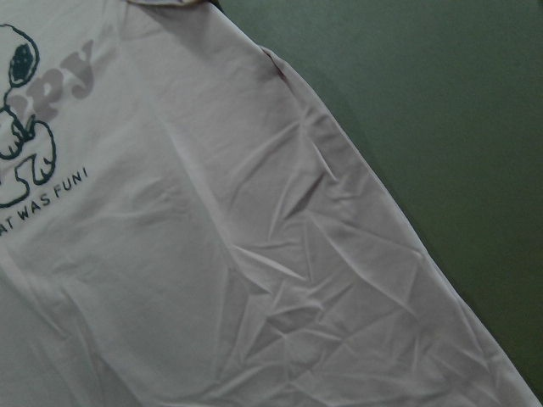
**Question:** Estimate the distance from the camera to the spot at pixel (x=157, y=126).
(a) 56 cm
(b) 108 cm
(c) 30 cm
(d) 205 cm
**Answer:** c

**Question:** depth of the spot at pixel (x=354, y=58)
(a) 27 cm
(b) 48 cm
**Answer:** a

**Question:** What's the z-distance of the spot at pixel (x=349, y=41) from the camera?
(a) 27 cm
(b) 53 cm
(c) 7 cm
(d) 14 cm
**Answer:** a

**Question:** Find the distance between the spot at pixel (x=187, y=288) and the camera.
(a) 6 cm
(b) 16 cm
(c) 9 cm
(d) 27 cm
**Answer:** d

**Question:** How far off is the spot at pixel (x=157, y=126) from the spot at pixel (x=349, y=41)?
(a) 28 cm
(b) 15 cm
(c) 50 cm
(d) 9 cm
**Answer:** b

**Question:** How far is the spot at pixel (x=237, y=309) from where the picture was taken?
(a) 6 cm
(b) 16 cm
(c) 10 cm
(d) 26 cm
**Answer:** d

**Question:** How long would a straight line from the spot at pixel (x=187, y=288) to the spot at pixel (x=237, y=309) be?
(a) 8 cm
(b) 4 cm
**Answer:** b

**Question:** Checking: how far is the spot at pixel (x=351, y=21) from my camera right now?
(a) 60 cm
(b) 13 cm
(c) 28 cm
**Answer:** c

